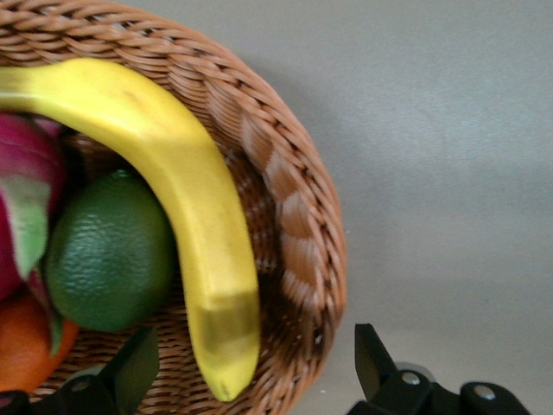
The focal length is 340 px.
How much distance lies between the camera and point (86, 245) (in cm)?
15.6

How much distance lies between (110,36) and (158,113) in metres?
0.038

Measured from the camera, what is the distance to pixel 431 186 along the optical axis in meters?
0.214

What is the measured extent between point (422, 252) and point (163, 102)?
0.597 feet

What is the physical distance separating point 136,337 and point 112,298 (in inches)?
1.41

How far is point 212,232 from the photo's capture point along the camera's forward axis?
160 millimetres

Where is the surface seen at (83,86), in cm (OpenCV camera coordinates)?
(-8.7, -5.5, 14.8)

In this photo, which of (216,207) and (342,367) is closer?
(216,207)

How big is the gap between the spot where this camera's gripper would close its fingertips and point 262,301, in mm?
46

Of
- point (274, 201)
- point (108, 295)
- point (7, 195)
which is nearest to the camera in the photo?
point (7, 195)

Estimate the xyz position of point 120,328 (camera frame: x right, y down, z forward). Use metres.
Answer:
(-0.083, 0.063, 0.173)

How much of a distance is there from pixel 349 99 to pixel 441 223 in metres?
0.100

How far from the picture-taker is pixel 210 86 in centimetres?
15.6

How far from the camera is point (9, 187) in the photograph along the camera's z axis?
0.141 meters

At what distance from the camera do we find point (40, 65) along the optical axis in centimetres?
16.2

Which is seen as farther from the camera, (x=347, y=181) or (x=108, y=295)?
(x=347, y=181)

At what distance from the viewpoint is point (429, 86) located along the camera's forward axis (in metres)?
0.203

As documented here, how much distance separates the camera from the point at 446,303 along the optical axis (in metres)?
0.228

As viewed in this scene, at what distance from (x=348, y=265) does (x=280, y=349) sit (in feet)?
0.245

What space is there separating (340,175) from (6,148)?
17.4 cm

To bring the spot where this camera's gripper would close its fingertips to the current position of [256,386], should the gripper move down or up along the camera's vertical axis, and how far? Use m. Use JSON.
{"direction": "down", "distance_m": 0.038}

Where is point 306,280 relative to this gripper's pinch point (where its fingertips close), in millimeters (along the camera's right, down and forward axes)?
(25, -23, 6)

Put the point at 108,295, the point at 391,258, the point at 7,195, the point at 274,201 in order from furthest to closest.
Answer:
the point at 391,258 > the point at 274,201 > the point at 108,295 > the point at 7,195

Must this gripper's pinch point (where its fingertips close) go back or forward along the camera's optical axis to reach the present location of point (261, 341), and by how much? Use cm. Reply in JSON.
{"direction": "forward", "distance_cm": 3.1}

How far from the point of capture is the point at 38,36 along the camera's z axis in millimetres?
152

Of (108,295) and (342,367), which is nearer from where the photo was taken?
(108,295)

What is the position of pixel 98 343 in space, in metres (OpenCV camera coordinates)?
(-0.127, 0.095, 0.232)
